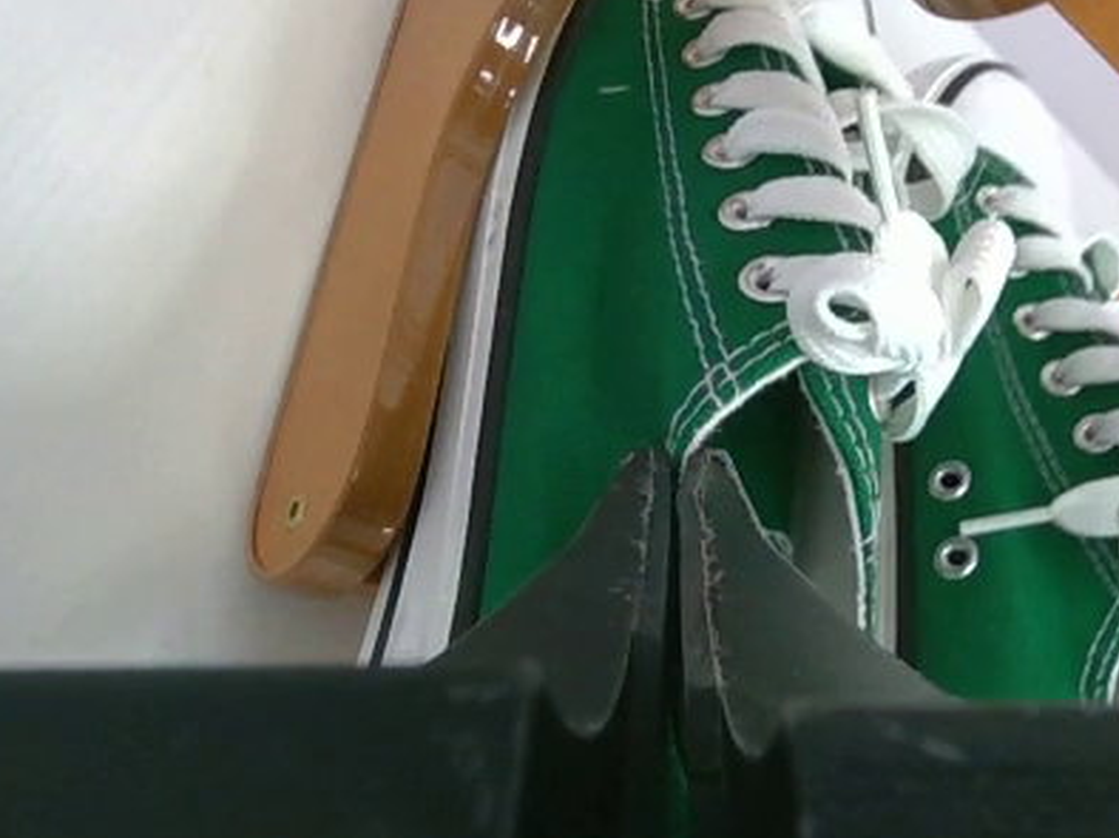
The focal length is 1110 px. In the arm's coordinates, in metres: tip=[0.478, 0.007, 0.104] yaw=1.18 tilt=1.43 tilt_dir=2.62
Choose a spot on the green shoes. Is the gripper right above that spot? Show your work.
Green shoes: at (683, 279)
Spot straight below the gripper: (371, 601)
Offset right in the picture: about 0.000 m
Offset up in the picture: about 0.030 m
Picture right, in the arm's axes = (cos(yaw), sin(yaw)) = (cos(1.18), sin(1.18)) = (0.381, 0.925)
Picture up, in the arm's axes = (-sin(yaw), cos(yaw)) = (-0.925, 0.381)
Move = offset right * picture right + offset up * picture up = 0.000 * (0.381, 0.925) + 0.030 * (-0.925, 0.381) = (-0.028, 0.011) m
New position = tip + move = (0.478, 0.007) + (-0.028, 0.011) = (0.450, 0.018) m
Length of the move = sqrt((-0.028)^2 + 0.011^2) = 0.030 m
Lined up (within 0.02 m)? 0.030 >= 0.02, so no
